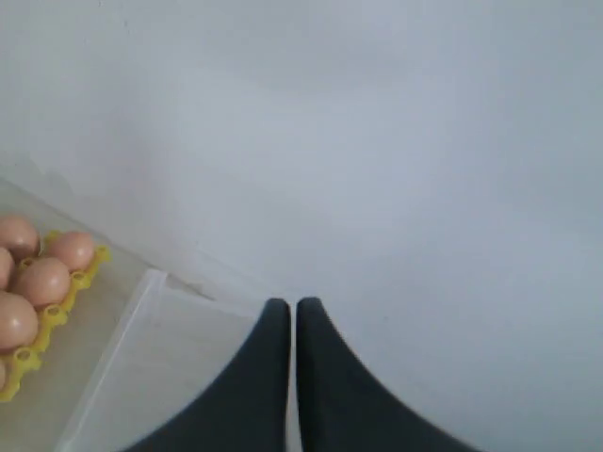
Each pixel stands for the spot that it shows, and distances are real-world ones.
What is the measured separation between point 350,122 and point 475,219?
13.4 cm

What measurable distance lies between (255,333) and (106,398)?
15.85 inches

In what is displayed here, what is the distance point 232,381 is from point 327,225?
0.378 meters

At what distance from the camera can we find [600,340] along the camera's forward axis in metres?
0.419

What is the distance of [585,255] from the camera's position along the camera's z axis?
1.243 ft

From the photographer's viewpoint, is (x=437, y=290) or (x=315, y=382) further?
(x=437, y=290)

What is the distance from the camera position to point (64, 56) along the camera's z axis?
0.482 meters

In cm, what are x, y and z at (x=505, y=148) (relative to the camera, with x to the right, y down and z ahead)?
(15.4, -4.4, 35.2)

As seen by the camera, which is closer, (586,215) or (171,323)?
(586,215)

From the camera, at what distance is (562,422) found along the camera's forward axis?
47.7 centimetres

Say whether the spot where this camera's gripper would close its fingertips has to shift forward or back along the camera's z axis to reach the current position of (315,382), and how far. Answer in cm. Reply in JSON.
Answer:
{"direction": "back", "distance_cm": 4.1}

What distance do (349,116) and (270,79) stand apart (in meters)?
0.075

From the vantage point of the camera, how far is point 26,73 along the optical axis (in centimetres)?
51.7

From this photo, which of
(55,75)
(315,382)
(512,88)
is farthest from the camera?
(55,75)

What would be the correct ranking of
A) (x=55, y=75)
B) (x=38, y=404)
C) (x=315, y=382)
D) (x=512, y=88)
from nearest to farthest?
(x=315, y=382)
(x=512, y=88)
(x=38, y=404)
(x=55, y=75)

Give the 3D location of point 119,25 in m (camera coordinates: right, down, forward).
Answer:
(-0.167, -0.167, 0.433)

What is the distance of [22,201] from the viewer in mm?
602

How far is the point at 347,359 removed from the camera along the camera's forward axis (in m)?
0.086

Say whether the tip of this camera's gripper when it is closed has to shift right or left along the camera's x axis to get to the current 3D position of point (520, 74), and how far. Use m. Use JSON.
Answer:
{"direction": "right", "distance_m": 0.151}

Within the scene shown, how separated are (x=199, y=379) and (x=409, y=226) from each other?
0.853 ft

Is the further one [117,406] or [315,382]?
[117,406]

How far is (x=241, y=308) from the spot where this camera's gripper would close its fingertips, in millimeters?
454

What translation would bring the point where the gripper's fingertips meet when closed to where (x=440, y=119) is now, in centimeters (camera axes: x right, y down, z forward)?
(10.9, -9.9, 23.9)

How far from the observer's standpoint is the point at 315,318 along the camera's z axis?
102mm

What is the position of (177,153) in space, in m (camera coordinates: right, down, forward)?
(-0.127, -0.056, 0.483)

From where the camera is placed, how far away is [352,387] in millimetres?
76

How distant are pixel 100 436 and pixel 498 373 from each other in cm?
37.9
